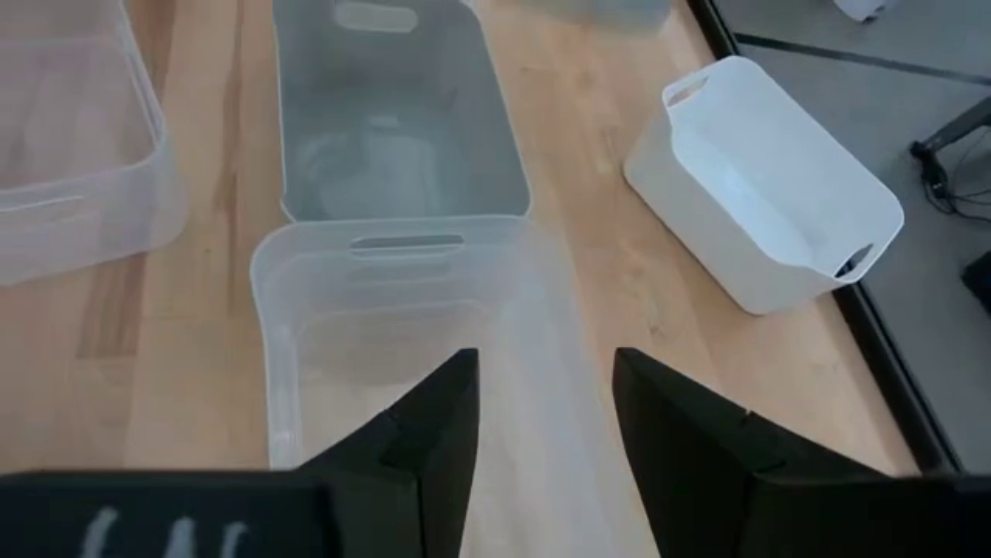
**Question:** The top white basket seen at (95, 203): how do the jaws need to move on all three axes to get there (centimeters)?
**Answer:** 20.6 cm left / 0.7 cm up / 14.1 cm forward

